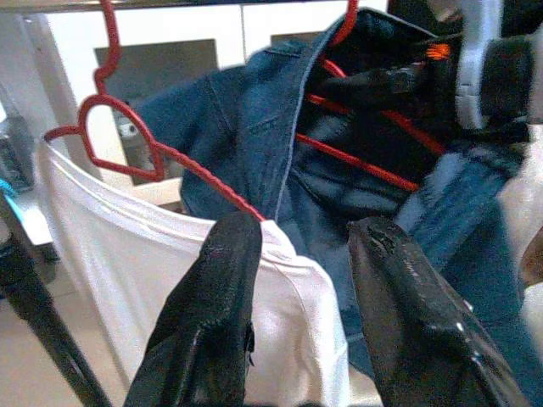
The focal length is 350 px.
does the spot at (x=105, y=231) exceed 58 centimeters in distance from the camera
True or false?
false
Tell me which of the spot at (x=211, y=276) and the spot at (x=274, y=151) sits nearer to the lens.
the spot at (x=211, y=276)
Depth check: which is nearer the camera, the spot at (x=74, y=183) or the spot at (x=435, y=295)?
the spot at (x=435, y=295)
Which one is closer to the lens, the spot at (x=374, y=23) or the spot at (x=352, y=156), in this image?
the spot at (x=374, y=23)
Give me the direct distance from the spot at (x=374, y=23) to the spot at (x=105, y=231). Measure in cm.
27.8 centimeters
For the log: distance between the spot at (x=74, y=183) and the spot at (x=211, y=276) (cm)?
26.2 centimeters
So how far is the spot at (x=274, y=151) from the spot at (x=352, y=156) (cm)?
8.6 centimeters
